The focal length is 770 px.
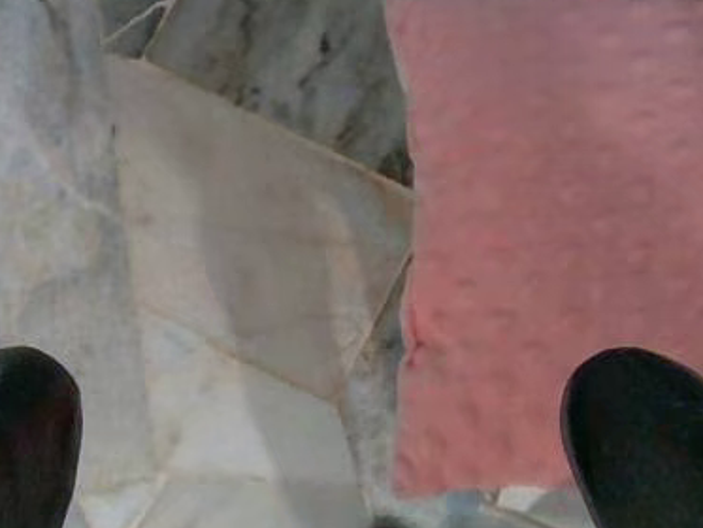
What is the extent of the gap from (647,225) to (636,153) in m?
0.030

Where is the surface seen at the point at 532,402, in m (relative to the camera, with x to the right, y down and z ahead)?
(0.076, 0.059, 0.328)

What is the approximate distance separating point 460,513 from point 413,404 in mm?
353

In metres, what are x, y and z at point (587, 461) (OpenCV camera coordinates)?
(0.030, 0.026, 0.100)

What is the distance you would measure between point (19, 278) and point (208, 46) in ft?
0.911

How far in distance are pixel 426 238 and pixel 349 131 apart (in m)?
0.386

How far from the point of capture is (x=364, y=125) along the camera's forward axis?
0.716 m

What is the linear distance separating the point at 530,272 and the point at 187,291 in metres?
0.415

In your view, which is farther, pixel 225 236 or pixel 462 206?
pixel 225 236

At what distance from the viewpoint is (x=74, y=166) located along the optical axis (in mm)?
699

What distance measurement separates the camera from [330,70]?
724 millimetres

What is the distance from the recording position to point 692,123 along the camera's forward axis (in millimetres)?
333

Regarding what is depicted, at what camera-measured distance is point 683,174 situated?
0.329 metres

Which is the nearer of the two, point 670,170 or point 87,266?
point 670,170

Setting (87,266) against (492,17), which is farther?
(87,266)

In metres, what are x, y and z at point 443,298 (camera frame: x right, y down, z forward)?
(0.040, 0.016, 0.340)

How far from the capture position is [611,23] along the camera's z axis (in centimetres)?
35.5

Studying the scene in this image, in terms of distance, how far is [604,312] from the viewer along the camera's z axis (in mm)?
325

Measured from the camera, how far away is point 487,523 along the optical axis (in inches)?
25.79

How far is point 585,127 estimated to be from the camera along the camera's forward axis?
33.9 centimetres

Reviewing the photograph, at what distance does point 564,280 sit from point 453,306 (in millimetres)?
47
